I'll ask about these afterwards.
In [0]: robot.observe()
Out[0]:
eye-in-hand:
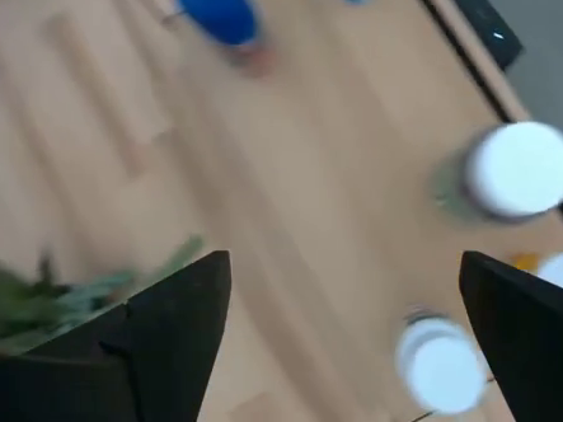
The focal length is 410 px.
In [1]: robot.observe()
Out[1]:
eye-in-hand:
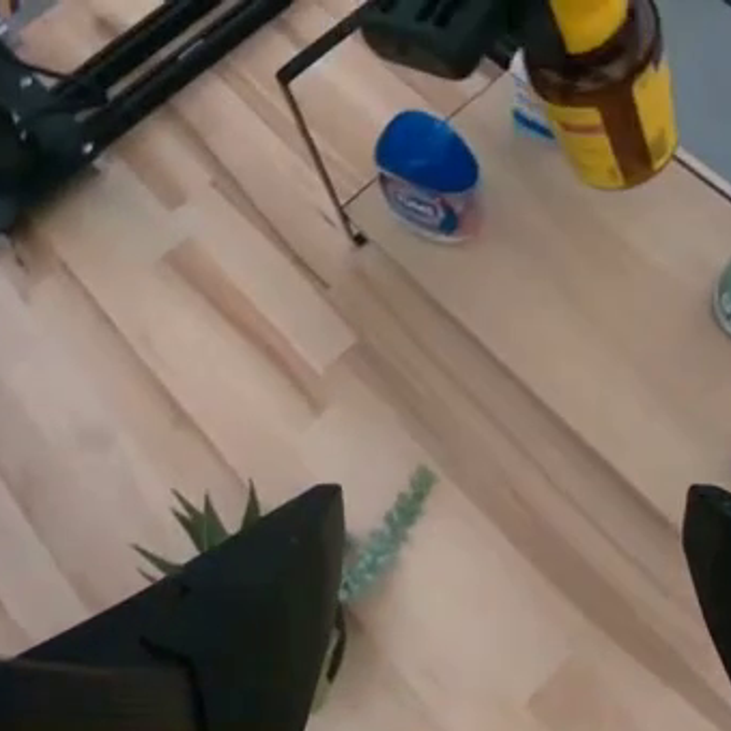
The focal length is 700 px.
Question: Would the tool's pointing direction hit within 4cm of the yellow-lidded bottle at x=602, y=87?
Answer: no

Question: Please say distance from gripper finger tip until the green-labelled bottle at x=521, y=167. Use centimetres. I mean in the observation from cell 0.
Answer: It measures 15.5cm.

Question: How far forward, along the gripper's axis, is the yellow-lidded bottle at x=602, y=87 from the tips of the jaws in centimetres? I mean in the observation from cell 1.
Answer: 28.2cm.

